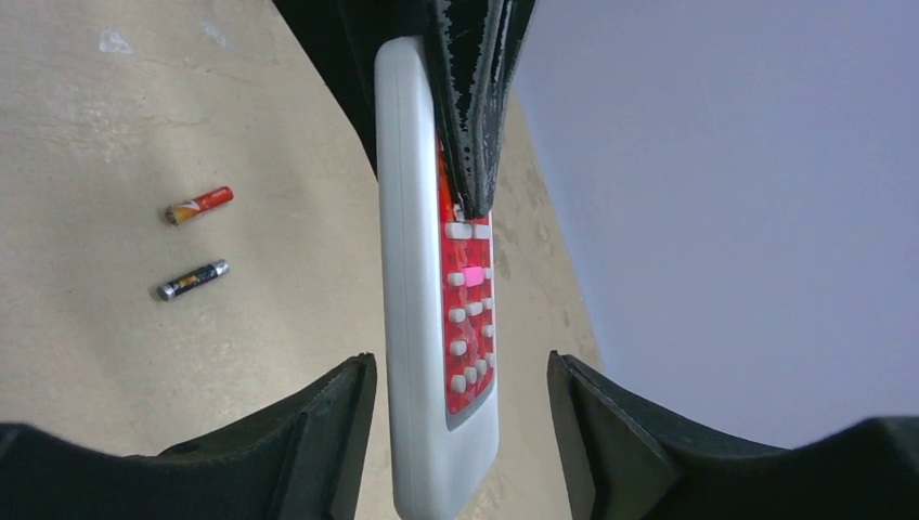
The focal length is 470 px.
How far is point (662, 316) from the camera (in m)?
0.71
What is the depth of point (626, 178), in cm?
68.3
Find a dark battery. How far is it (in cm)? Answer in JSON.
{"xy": [215, 270], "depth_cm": 29.5}
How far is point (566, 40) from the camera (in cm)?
67.4
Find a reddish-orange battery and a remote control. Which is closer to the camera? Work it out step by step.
Reddish-orange battery: at (186, 210), depth ≈ 28.9 cm
Remote control: at (438, 273), depth ≈ 12.2 cm
Depths: 12.2 < 28.9
Closer: remote control
